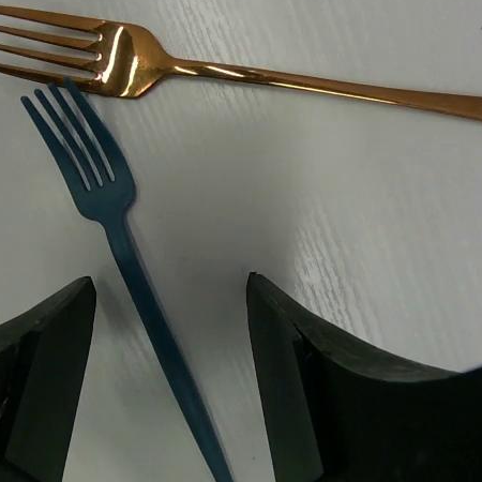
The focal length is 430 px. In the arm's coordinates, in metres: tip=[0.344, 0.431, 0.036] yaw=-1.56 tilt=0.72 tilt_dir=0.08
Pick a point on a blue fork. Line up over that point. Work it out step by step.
Blue fork: at (103, 197)
Where the gripper would land: (173, 274)
Offset right in the image ≈ -0.025 m
Offset up in the image ≈ 0.030 m
Image right, in the arm's axes = (cos(yaw), sin(yaw)) = (cos(-1.56), sin(-1.56)) = (0.011, -1.000)
Image up, in the arm's axes = (-sin(yaw), cos(yaw)) = (1.000, 0.011)
Move = offset right · image right + offset up · image up = -0.025 · (0.011, -1.000) + 0.030 · (1.000, 0.011) = (0.030, 0.025) m
New position = tip + move = (0.344, 0.431) + (0.030, 0.025) = (0.374, 0.456) m
Length of the move = √(0.030² + 0.025²) = 0.039 m
Already lined up (within 0.02 m)? 0.039 ≥ 0.02, so no
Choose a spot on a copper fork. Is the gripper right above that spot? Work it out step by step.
Copper fork: at (130, 61)
Where the gripper would land: (173, 274)
Offset right in the image ≈ -0.012 m
Offset up in the image ≈ 0.076 m
Image right, in the arm's axes = (cos(yaw), sin(yaw)) = (cos(-1.56), sin(-1.56)) = (0.011, -1.000)
Image up, in the arm's axes = (-sin(yaw), cos(yaw)) = (1.000, 0.011)
Move = offset right · image right + offset up · image up = -0.012 · (0.011, -1.000) + 0.076 · (1.000, 0.011) = (0.076, 0.013) m
New position = tip + move = (0.344, 0.431) + (0.076, 0.013) = (0.420, 0.444) m
Length of the move = √(0.076² + 0.013²) = 0.077 m
Lined up (within 0.02 m)? 0.077 ≥ 0.02, so no
